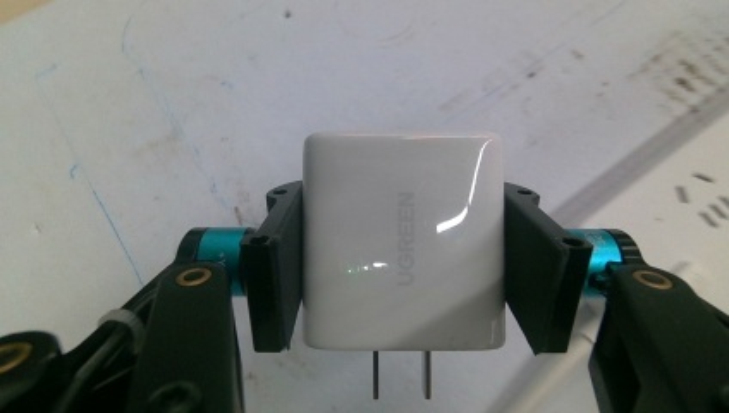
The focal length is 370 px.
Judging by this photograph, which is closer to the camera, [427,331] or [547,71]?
[427,331]

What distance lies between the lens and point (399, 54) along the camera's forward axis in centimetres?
21.8

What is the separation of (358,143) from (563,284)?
0.174ft

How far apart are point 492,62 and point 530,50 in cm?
2.5

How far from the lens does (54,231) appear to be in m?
0.186

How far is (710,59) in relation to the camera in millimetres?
217

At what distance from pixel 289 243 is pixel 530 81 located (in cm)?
18.9

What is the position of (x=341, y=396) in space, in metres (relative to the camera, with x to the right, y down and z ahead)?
(-0.009, 0.084, 0.162)

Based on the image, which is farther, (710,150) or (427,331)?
(710,150)

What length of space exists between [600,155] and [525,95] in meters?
0.052

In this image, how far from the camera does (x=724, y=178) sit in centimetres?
16.2

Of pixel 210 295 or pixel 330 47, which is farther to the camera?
pixel 330 47

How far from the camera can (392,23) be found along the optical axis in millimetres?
226

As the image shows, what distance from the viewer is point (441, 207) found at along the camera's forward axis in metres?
0.087

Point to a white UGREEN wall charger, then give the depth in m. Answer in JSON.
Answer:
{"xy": [401, 240], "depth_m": 0.087}

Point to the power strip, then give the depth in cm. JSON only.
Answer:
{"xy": [686, 188], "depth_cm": 16.2}

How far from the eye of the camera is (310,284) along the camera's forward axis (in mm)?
90

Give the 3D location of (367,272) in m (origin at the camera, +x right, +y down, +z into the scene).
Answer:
(0.001, 0.016, 0.087)

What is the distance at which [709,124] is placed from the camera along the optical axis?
0.668 feet
